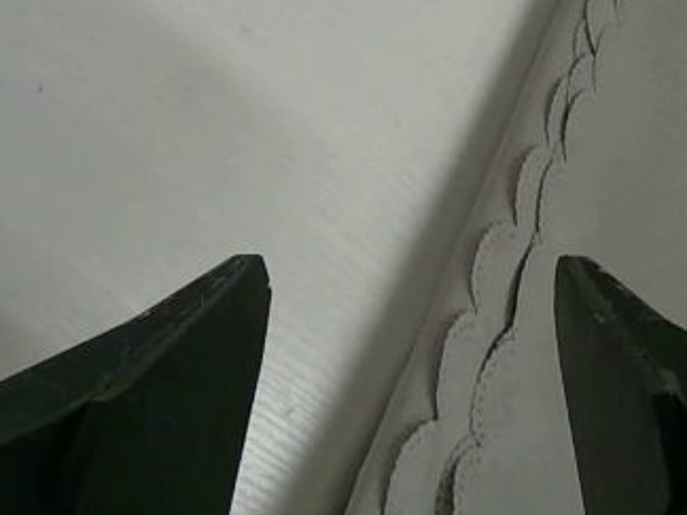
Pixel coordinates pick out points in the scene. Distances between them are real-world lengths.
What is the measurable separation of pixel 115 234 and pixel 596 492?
14.7 cm

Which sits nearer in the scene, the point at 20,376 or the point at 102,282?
the point at 20,376

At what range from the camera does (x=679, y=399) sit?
8.0 cm

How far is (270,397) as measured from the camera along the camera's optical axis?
0.759 feet

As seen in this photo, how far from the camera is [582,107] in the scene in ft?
0.95

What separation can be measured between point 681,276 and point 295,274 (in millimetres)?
157

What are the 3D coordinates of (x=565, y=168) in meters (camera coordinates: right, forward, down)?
(0.077, 0.279, -0.031)

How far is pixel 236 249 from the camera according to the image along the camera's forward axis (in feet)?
0.77

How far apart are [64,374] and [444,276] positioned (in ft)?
0.53

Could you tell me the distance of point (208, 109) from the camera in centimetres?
24.1

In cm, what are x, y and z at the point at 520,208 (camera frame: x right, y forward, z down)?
(5.6, 25.9, -1.5)

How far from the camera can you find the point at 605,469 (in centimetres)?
10.9

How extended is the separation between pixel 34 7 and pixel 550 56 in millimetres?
167

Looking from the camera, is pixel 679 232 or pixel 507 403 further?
pixel 679 232

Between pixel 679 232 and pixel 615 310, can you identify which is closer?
pixel 615 310

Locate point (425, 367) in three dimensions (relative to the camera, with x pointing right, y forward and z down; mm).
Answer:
(23, 230, 30)

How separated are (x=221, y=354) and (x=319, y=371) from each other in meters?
0.12

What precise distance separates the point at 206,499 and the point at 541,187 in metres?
0.18

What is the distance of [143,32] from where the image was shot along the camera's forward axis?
0.24 m

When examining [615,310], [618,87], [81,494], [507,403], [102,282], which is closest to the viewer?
[81,494]

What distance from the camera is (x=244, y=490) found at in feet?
0.73

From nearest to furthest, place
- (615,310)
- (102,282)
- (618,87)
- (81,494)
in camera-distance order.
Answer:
(81,494) → (615,310) → (102,282) → (618,87)

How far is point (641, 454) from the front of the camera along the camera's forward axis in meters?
0.09
